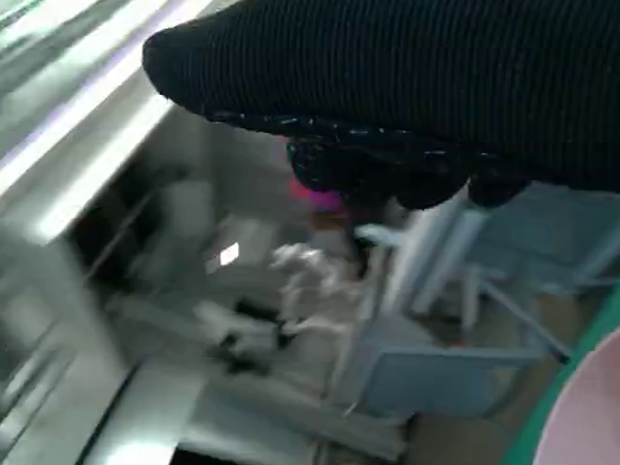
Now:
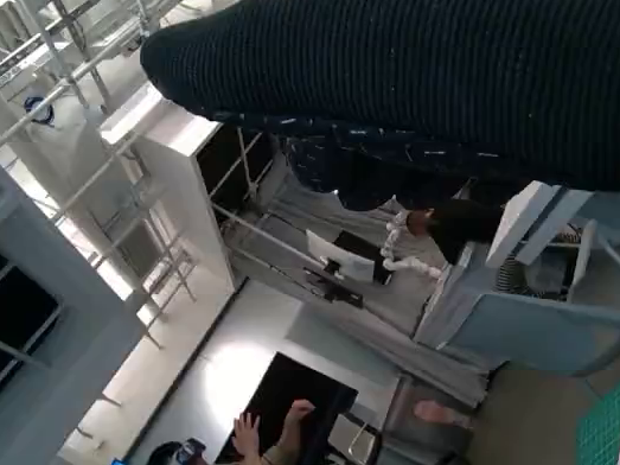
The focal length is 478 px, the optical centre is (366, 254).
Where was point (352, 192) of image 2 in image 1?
on the gripper
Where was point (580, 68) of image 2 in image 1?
on the gripper
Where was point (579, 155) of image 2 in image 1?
on the gripper
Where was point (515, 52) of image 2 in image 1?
on the gripper
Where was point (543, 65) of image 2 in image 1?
on the gripper
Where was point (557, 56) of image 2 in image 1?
on the gripper
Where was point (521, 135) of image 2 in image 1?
on the gripper
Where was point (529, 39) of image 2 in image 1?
on the gripper
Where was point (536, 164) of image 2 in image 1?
on the gripper
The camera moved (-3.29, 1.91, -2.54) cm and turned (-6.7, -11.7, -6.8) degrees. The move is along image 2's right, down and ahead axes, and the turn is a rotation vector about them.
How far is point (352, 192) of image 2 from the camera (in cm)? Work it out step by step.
Same point in image 1: it moves with the camera, so can't triangulate
Estimated depth ≈ 12.7 cm
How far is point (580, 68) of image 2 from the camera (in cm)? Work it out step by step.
Same point in image 1: it moves with the camera, so can't triangulate
Estimated depth ≈ 6.2 cm
